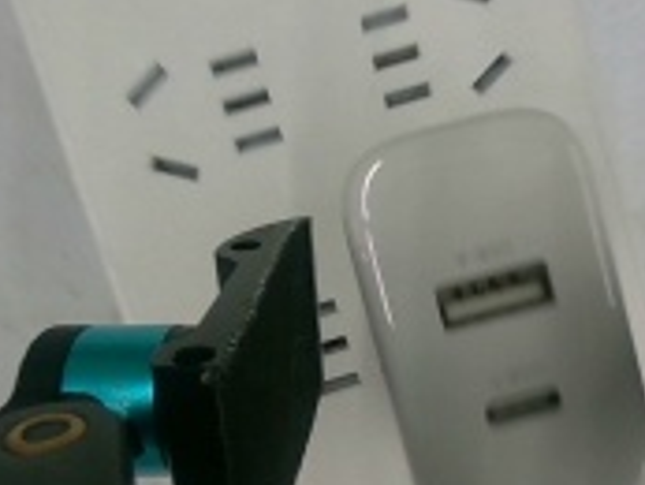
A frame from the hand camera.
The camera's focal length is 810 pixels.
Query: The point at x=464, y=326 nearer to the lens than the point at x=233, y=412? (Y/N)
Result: N
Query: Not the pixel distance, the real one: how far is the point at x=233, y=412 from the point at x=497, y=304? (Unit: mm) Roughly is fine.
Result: 58 mm
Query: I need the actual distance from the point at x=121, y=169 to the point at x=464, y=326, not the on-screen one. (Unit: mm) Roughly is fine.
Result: 61 mm
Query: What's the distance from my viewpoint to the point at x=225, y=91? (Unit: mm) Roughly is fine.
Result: 138 mm
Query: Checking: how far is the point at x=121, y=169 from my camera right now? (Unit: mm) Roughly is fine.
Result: 140 mm
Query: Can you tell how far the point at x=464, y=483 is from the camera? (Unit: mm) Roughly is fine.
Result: 126 mm
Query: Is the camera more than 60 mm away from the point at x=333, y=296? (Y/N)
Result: Y
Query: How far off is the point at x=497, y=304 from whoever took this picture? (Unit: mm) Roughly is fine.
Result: 125 mm
